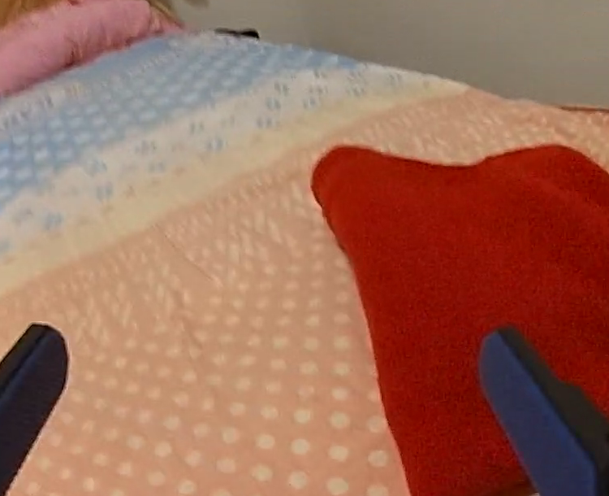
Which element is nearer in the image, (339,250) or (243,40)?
(339,250)

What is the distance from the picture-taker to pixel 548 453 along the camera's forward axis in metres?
0.08

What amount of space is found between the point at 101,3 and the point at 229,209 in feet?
4.09

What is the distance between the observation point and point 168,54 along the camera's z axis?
112.4cm

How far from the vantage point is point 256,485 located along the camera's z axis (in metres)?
0.24

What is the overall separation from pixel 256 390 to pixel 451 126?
38.9 cm

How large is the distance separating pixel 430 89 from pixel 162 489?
58.6 centimetres

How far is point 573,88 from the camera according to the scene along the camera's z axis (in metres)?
1.21

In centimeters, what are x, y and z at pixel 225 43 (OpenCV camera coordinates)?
(-18.5, -48.1, 109.0)

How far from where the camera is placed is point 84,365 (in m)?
0.34

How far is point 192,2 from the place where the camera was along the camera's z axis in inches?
73.40

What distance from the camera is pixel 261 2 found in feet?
6.63

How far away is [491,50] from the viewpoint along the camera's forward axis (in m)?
1.39

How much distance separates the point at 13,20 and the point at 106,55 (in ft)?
1.87

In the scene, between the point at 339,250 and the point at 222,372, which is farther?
the point at 339,250

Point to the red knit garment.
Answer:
(511, 283)

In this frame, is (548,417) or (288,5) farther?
(288,5)

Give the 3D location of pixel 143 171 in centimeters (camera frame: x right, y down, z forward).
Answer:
(-20.1, -9.2, 59.0)
